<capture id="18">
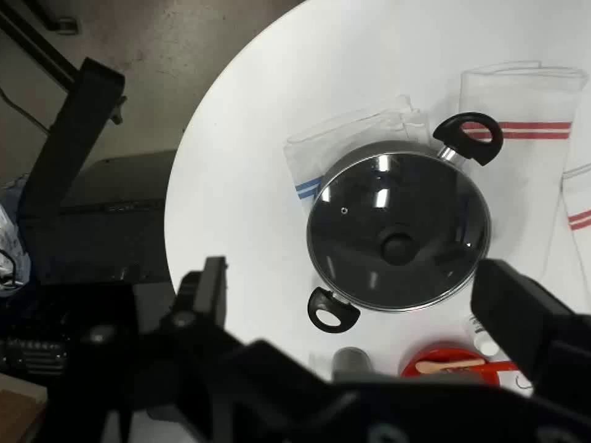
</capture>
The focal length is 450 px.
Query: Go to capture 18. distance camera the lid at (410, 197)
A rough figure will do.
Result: 63 cm
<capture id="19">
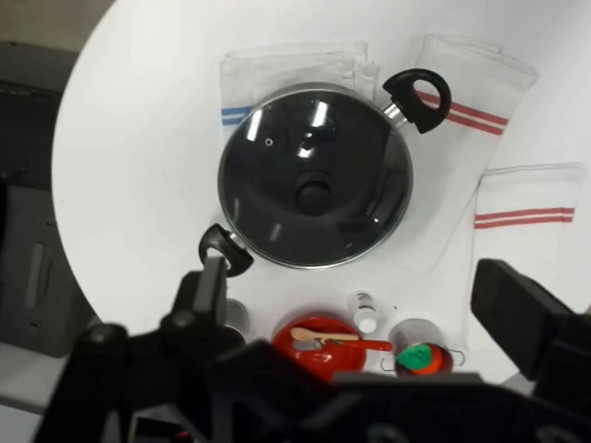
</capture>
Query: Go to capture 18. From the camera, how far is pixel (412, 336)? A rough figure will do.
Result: 86 cm
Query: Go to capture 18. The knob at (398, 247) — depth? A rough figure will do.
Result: 61 cm
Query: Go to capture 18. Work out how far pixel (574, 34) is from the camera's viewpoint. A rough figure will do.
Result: 64 cm
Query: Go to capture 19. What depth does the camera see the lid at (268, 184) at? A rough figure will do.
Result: 60 cm
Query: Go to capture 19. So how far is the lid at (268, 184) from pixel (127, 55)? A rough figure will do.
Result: 29 cm
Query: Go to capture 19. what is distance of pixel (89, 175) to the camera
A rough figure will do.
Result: 71 cm
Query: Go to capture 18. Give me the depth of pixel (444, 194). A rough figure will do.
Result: 62 cm
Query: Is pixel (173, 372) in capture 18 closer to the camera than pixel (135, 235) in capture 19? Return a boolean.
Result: true
